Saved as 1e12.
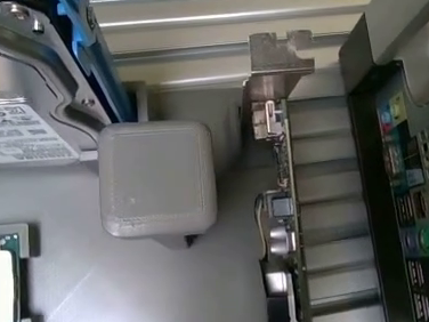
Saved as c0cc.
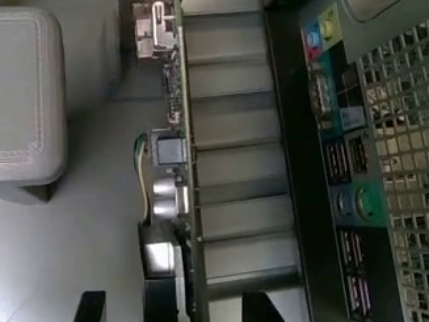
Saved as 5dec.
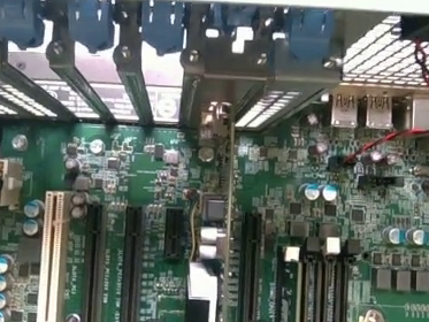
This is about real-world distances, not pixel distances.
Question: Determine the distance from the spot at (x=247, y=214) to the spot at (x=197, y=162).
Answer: About 1.5in

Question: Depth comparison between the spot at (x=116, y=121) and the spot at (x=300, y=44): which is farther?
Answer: The spot at (x=116, y=121)

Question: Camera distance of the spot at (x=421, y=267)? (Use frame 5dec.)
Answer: About 9.9in

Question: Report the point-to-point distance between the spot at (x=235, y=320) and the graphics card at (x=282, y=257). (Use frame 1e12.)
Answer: About 3.4in

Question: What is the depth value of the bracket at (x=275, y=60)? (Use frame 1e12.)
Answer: About 5.2in

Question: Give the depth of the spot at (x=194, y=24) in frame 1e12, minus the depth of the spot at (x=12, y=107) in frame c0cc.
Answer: 8.2in

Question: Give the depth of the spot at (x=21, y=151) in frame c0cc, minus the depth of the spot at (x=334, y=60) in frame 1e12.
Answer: -8.0in

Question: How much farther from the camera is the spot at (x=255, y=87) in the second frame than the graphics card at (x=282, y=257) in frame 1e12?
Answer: 2.8in

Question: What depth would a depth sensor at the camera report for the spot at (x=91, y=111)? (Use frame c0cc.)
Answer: About 8.5in

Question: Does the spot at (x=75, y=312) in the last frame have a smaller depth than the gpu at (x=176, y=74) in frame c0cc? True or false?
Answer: False

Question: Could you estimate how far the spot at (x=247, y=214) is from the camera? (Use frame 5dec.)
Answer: About 9.5in

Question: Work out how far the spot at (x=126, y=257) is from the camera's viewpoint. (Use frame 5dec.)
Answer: About 9.3in

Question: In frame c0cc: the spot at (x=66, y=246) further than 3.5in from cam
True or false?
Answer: True

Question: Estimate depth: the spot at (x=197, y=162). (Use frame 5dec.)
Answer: About 9.6in

